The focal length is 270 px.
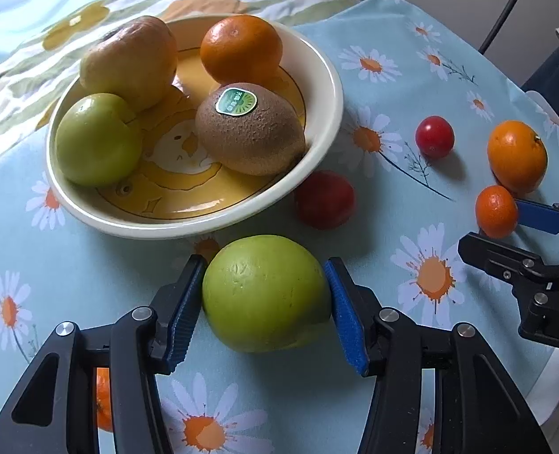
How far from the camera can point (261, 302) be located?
8.8 centimetres

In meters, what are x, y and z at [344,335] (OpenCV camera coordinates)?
(0.023, 0.038, 0.089)

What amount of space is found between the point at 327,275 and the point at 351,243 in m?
0.043

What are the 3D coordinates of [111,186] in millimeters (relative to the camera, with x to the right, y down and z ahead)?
(-103, -22, 144)

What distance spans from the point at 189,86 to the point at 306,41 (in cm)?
9.4

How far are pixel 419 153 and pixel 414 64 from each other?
0.127 metres

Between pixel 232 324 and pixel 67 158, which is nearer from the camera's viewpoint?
pixel 232 324

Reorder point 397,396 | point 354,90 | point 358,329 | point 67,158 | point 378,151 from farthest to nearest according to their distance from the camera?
1. point 354,90
2. point 378,151
3. point 67,158
4. point 358,329
5. point 397,396

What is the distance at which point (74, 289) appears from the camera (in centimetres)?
12.8

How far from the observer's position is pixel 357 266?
145 mm

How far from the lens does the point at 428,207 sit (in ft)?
0.528

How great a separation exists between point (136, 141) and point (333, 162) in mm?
119

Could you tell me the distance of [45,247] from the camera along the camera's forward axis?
134 millimetres

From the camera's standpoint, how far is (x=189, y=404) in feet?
0.373

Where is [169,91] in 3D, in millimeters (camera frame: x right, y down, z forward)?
(-83, -101, 176)

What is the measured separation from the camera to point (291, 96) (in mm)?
177

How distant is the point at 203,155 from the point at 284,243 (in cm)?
8.6

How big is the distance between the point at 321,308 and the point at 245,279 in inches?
1.20

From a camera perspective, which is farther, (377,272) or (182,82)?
(182,82)

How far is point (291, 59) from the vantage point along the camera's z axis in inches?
6.95

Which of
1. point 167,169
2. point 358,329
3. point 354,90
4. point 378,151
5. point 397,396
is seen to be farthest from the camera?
point 354,90

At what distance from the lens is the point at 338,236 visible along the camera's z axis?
151 millimetres

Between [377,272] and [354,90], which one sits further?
[354,90]
